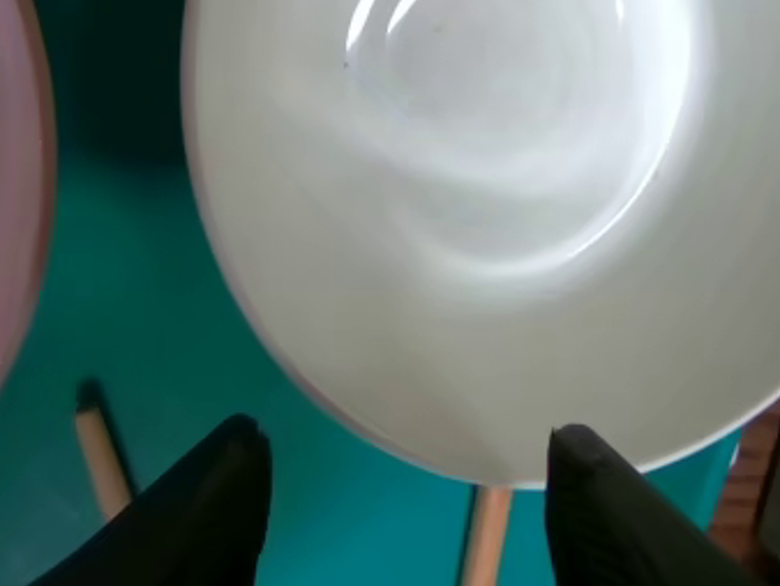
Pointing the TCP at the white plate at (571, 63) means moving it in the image up.
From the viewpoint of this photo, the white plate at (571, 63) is 14.7 centimeters away.
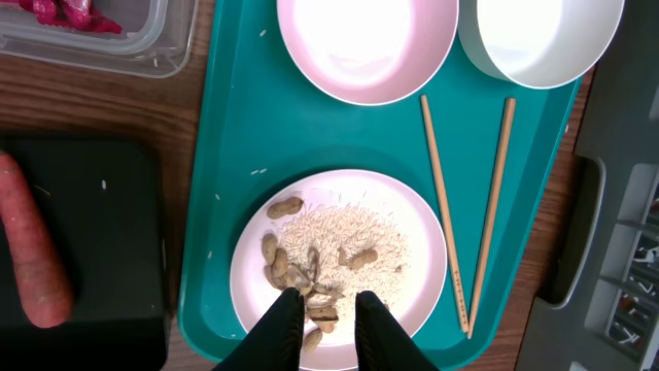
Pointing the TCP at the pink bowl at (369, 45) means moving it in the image up.
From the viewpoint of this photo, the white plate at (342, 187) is 27.8 centimeters away.
